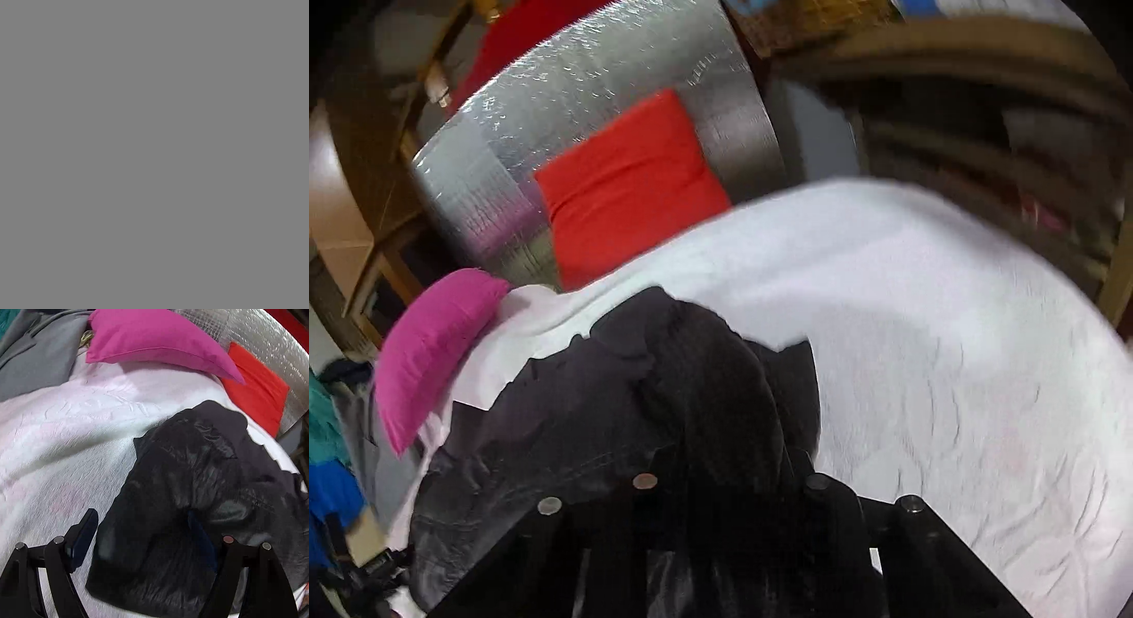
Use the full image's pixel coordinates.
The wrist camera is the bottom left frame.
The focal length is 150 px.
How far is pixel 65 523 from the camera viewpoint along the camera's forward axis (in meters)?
0.11

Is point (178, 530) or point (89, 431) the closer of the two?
point (178, 530)

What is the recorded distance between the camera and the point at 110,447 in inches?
6.75

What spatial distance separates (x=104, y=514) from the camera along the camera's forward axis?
13.0cm

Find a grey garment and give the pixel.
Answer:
(30,364)

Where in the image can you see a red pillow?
(258, 392)

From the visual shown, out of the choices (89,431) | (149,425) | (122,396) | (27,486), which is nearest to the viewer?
(27,486)

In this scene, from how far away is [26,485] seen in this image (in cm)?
11.0

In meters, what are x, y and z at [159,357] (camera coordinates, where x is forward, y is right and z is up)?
(0.225, 0.015, 0.205)

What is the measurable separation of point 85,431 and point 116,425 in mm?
45

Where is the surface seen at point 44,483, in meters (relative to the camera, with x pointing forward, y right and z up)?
(0.119, -0.114, -0.019)

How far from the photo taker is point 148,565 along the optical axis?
3.34 inches

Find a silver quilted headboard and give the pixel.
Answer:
(285, 344)

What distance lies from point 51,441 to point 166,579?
0.19 metres

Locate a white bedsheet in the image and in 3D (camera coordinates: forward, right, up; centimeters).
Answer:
(47, 442), at (14.5, -13.3, 2.9)

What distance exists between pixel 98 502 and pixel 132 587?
0.09 metres

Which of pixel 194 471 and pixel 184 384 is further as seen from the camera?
pixel 184 384

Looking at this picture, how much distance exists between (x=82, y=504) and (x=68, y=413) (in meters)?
0.15

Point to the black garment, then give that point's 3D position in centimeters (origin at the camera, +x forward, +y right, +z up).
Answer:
(201, 487), at (12.1, 4.1, -2.0)

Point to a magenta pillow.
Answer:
(149, 340)

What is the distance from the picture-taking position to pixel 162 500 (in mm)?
110

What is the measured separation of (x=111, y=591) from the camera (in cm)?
7.2

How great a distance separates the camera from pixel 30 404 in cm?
17.7
